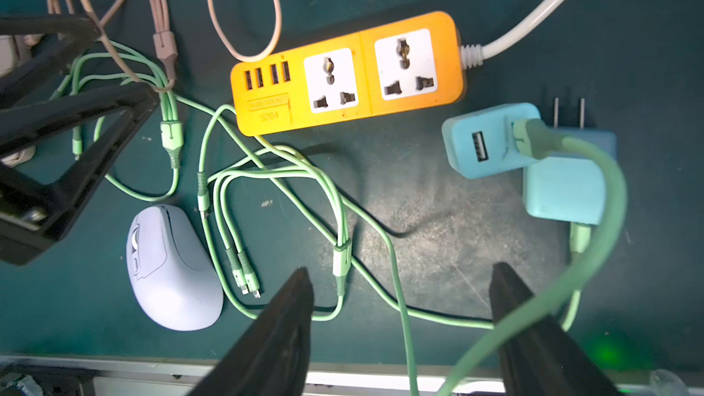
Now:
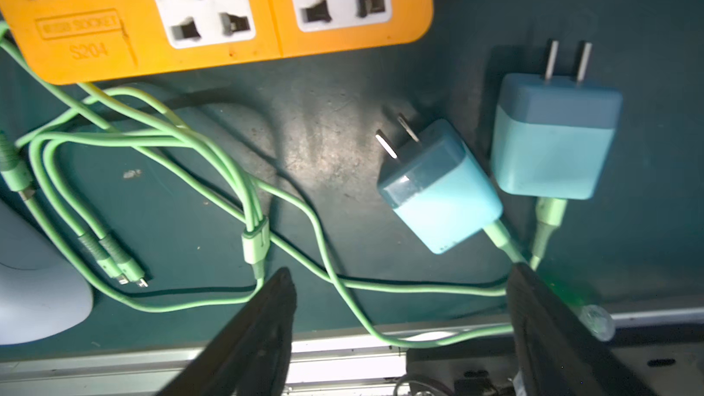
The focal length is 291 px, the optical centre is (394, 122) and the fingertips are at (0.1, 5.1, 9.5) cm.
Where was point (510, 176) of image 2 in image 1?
[534, 201]
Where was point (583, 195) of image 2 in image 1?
[596, 218]
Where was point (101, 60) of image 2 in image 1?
[274, 121]
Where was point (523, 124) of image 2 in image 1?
[537, 157]
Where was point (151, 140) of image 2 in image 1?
[288, 172]
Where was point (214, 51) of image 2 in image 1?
[334, 113]
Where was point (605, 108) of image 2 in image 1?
[602, 143]
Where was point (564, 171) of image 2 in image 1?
[576, 195]
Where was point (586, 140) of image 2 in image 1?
[590, 168]
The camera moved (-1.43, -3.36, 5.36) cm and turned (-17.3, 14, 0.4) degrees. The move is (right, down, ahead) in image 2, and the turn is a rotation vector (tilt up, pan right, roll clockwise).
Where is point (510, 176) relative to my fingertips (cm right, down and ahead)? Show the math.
Match in image 1: (534, 201)
Lens distortion: small
Corrected for the turn = (534, 201) rotated by (17.3, -14, -0.4) degrees = (451, 108)
Disparity in y = 108 - 176 = -68 px
Pixels from centre = 108 - 122 = -14 px
Depth = (focal length * move down - pixels from centre * move ahead) / disparity = (291 * (-3.36) - (-14) * 5.36) / (-68) = (-977.76 - (-75.04)) / (-68) = -902.72 / (-68) = 13.3 cm
Right of the camera: about 5.3 cm
Down from the camera: about 2.3 cm
From the fingertips = (right, down, depth) - fingertips = (5.3, 2.3, 13.3) - (0.1, 5.1, 9.5) = (5.2, -2.8, 3.8) cm
Between the fingers? no
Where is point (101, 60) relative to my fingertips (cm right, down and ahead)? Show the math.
Match in image 1: (274, 121)
Lens distortion: small
Corrected for the turn = (274, 121) rotated by (17.3, -14, -0.4) degrees = (169, 24)
Disparity in x = 169 - 101 = 68 px
Pixels from centre = 169 - 394 = -225 px
Depth = (focal length * move right - pixels from centre * move ahead) / disparity = (291 * (-1.43) - (-225) * 5.36) / 68 = (-416.13 - (-1206)) / 68 = 789.87 / 68 = 11.6 cm
Right of the camera: about -11.8 cm
Down from the camera: about -2.3 cm
From the fingertips = (right, down, depth) - fingertips = (-11.8, -2.3, 11.6) - (0.1, 5.1, 9.5) = (-11.9, -7.4, 2.1) cm
Between the fingers? no
